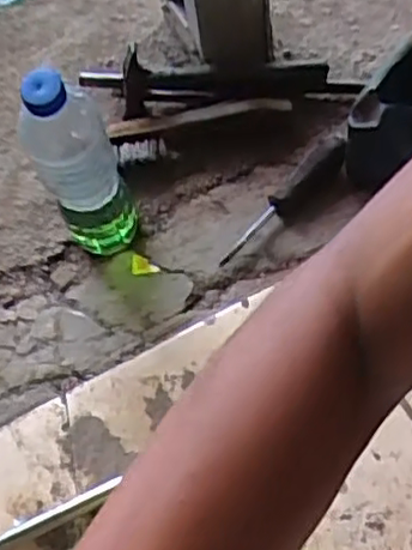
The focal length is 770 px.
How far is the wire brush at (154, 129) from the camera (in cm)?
77.1
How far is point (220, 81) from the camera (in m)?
0.76
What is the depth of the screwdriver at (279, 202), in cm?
71.6
